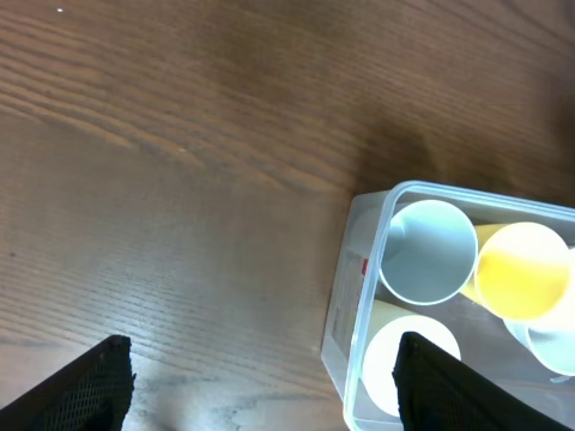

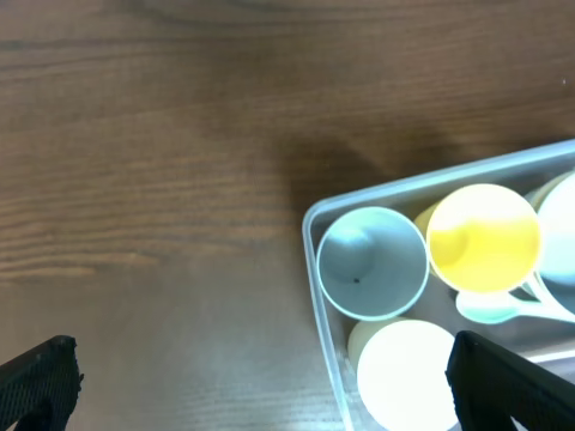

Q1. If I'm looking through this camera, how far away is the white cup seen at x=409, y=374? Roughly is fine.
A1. Estimated at 27 cm.

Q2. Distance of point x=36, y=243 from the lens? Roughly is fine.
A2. 34 cm, roughly.

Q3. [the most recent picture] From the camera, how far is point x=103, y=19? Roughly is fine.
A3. About 36 cm from the camera.

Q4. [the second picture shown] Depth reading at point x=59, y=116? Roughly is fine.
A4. Looks like 35 cm.

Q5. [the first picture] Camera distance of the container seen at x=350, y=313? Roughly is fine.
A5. I'd estimate 29 cm.

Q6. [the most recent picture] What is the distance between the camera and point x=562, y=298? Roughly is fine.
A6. 34 cm.

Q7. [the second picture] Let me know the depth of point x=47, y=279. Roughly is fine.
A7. Looks like 34 cm.

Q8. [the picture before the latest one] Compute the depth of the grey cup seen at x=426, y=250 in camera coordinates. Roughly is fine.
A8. Looks like 34 cm.

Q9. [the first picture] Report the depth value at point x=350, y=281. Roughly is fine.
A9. The depth is 32 cm.

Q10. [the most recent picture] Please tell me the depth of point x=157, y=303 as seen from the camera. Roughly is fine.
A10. Somewhere near 35 cm.

